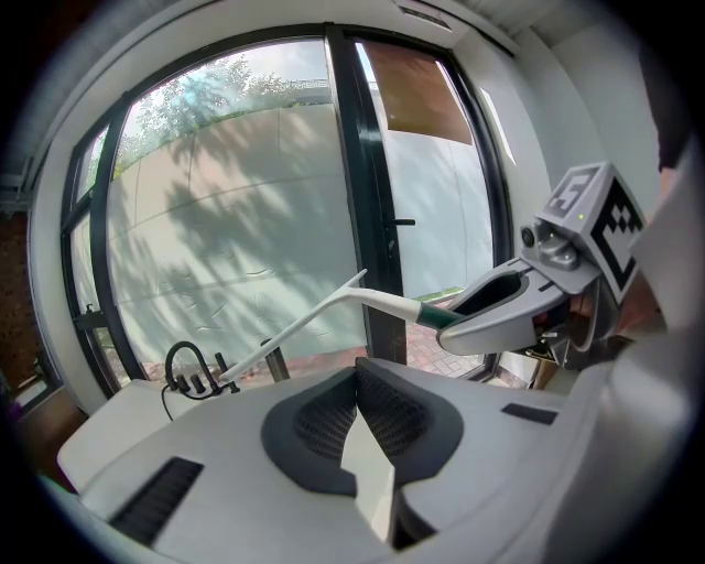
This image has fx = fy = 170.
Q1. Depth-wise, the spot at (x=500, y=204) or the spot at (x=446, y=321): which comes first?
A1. It's the spot at (x=446, y=321).

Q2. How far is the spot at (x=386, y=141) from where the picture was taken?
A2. It's 63.1 cm away.

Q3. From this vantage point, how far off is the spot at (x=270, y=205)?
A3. Close to 60.7 cm.

